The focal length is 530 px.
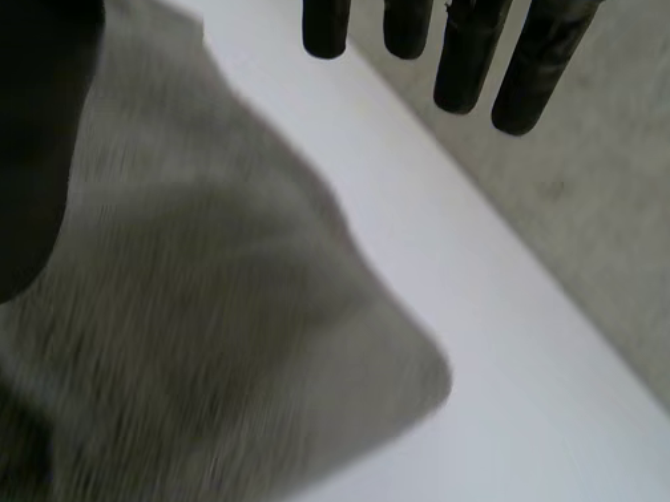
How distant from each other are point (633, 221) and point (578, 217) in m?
0.055

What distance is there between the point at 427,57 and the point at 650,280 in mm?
370

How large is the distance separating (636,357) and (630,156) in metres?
0.231

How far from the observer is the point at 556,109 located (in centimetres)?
61.0

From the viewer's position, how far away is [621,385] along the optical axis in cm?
56.4

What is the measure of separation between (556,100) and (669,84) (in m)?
0.107

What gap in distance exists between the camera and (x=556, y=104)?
609mm

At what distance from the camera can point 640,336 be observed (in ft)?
2.019

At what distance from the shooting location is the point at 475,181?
671mm

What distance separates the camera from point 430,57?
2.185 feet

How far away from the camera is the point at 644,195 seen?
0.586 meters

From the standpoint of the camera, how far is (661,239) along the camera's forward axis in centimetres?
58.7

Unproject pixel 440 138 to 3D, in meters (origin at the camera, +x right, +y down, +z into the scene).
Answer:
(0.136, -0.146, 0.684)

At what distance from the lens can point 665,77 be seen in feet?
1.823

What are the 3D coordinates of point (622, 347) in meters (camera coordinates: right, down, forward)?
(0.334, 0.112, 0.628)

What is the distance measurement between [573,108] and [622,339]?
272 millimetres

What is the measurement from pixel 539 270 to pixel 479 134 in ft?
0.591

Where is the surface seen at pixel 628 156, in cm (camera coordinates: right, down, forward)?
(31.9, -10.4, 58.5)
